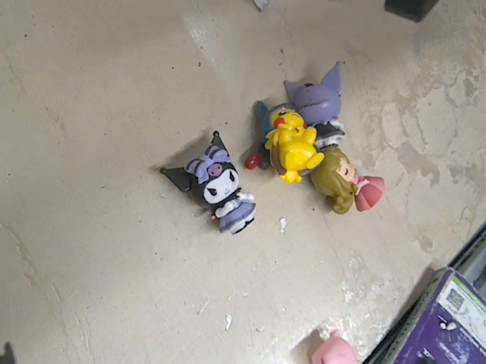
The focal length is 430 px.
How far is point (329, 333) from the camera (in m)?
0.318
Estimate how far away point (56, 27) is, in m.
0.337
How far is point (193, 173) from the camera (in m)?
0.297
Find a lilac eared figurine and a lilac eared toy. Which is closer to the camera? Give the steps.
Lilac eared figurine: at (315, 98), depth ≈ 34.9 cm
Lilac eared toy: at (208, 178), depth ≈ 29.5 cm
Depths: 29.5 < 34.9
Closer: lilac eared toy
